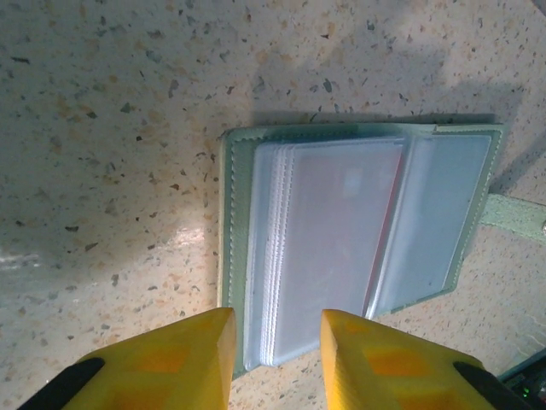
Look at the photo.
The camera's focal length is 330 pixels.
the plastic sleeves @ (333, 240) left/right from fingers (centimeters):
2.2 to the right
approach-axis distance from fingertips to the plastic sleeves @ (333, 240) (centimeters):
4.3
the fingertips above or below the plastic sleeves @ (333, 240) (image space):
below
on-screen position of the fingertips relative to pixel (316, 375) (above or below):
above
